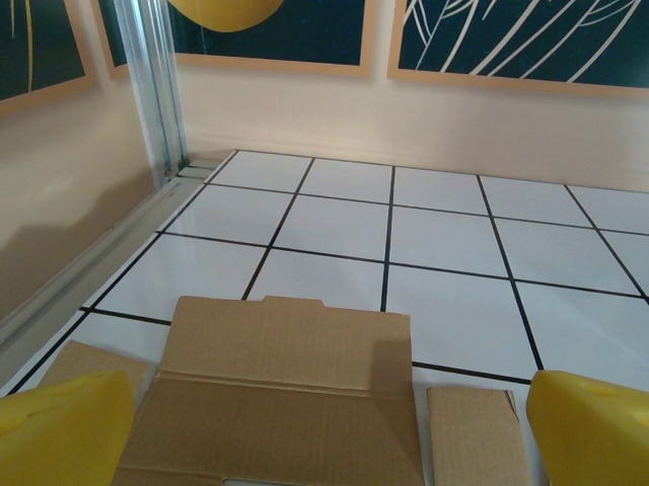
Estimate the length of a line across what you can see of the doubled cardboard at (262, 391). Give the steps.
Actual size ≈ 14.9 cm
Edge pixels: (149, 391), (412, 391)
Apparent size = 412 - 149 = 263 px
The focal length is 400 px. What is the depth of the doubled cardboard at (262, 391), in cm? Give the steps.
Depth = focal length × actual size / apparent size = 400 × 14.9 / 263 = 22.7 cm
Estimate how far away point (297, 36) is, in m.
0.434
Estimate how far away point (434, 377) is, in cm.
24.0
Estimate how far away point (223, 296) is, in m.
0.291
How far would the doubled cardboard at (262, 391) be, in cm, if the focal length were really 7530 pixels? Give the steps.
Depth = focal length × actual size / apparent size = 7530 × 14.9 / 263 = 426.6 cm
